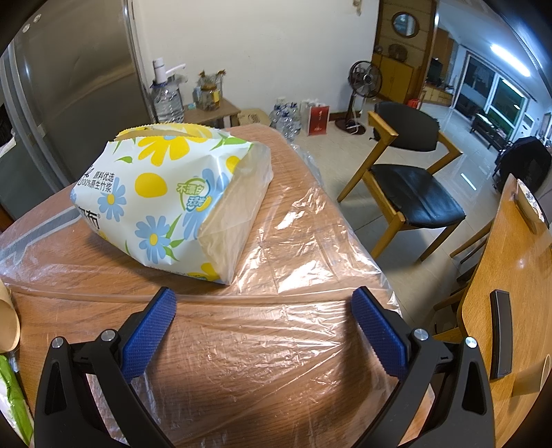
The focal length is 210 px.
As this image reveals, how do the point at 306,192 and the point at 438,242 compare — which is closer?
the point at 306,192

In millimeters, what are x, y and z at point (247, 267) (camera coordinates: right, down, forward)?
(-11, 21, 123)

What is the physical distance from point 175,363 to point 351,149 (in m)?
1.91

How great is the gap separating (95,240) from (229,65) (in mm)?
1529

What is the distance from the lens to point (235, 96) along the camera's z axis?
52.81 inches

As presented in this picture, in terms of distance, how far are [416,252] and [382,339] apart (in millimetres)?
1346

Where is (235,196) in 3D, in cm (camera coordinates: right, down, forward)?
(-1.5, -1.7, 10.2)

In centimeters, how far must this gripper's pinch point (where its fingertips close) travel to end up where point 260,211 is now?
5.4

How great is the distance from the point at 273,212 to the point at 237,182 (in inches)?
2.00

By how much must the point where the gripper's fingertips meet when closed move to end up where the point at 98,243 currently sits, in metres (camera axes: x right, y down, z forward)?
(-0.135, -0.028, 0.002)

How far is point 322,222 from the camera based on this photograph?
0.463ft

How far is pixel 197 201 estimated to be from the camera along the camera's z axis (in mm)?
90

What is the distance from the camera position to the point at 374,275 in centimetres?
11.8

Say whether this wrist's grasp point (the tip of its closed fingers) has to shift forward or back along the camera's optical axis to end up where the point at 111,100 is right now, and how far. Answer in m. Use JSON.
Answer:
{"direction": "forward", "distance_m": 0.350}

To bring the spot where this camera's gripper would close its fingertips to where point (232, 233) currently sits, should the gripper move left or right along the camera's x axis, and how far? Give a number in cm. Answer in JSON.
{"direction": "left", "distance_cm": 1.8}

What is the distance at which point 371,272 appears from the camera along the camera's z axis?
12.0 cm

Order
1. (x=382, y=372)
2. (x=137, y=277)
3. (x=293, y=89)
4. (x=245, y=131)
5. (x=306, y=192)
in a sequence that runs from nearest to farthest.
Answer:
(x=382, y=372), (x=137, y=277), (x=306, y=192), (x=245, y=131), (x=293, y=89)

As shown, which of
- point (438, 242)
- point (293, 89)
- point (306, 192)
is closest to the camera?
point (306, 192)

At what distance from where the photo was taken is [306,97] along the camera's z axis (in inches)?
63.02

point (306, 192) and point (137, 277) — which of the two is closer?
point (137, 277)

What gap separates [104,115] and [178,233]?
31.12 inches

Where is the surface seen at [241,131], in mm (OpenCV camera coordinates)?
(-27, -110, 212)

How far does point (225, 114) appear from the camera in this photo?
1.10 meters

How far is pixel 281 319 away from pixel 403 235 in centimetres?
135.6

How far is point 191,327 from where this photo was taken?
102mm

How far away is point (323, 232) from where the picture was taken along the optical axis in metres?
0.14
